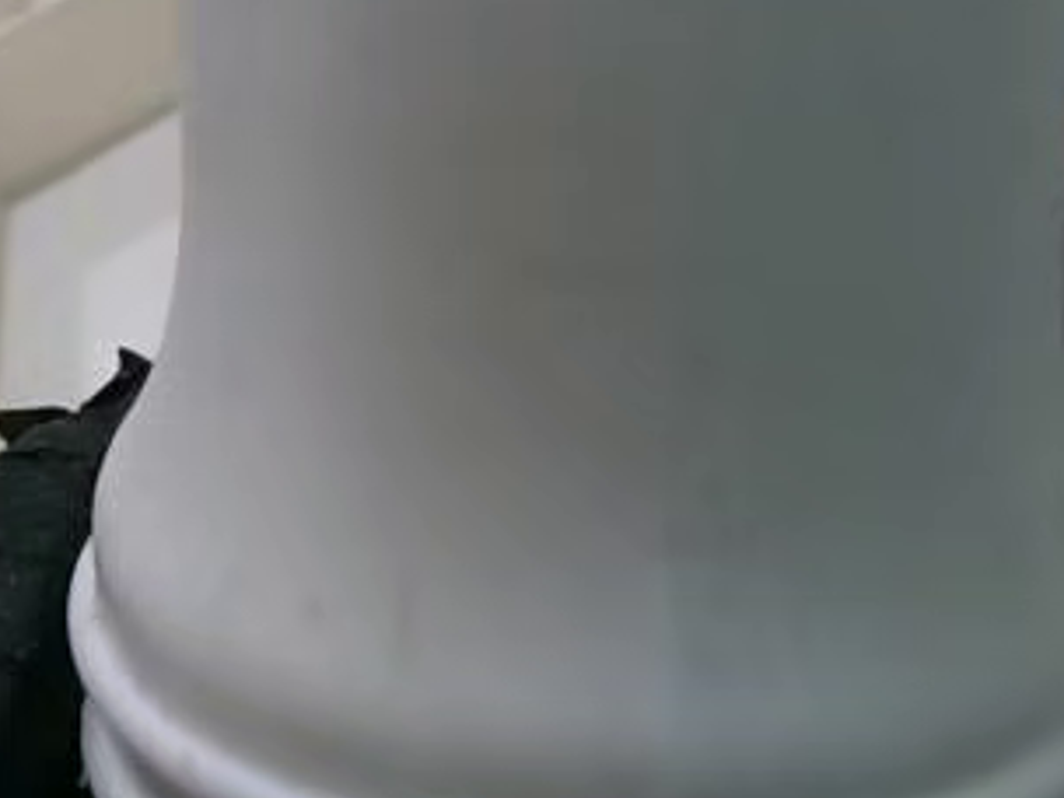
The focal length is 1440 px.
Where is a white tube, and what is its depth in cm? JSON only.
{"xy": [621, 614], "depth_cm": 5.4}
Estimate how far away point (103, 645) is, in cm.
6.3
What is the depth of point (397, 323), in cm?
5.5
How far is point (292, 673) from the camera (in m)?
0.057
